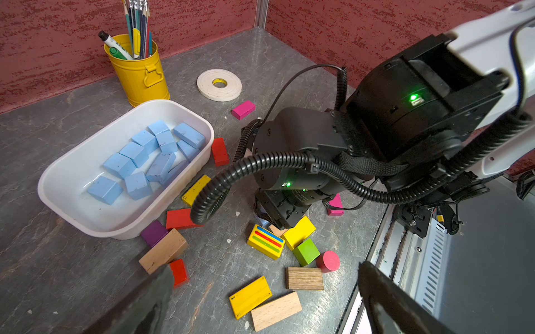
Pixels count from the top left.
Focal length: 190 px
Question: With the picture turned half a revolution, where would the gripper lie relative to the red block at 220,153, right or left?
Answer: left

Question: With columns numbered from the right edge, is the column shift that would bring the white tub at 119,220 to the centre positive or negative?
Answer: negative

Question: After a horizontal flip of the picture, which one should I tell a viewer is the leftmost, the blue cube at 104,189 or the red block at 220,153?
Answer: the red block

